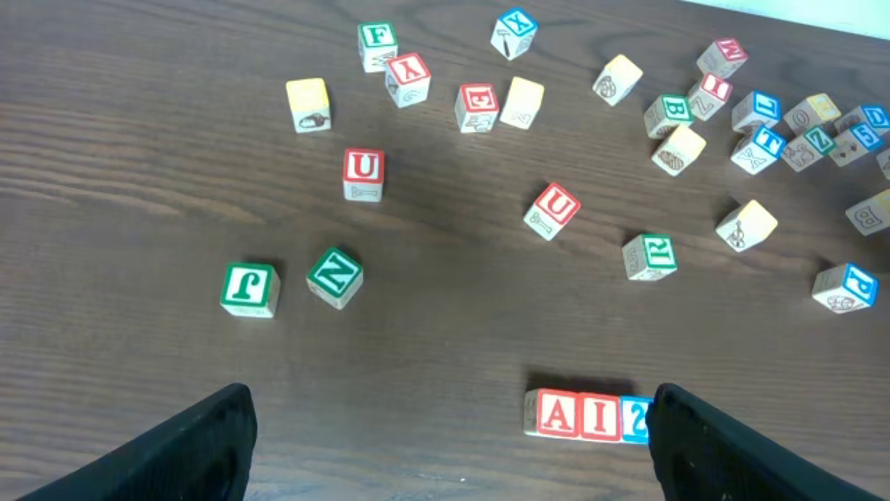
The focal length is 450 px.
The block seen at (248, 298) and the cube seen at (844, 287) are 19 inches apart.
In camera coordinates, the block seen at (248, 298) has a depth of 12 inches.
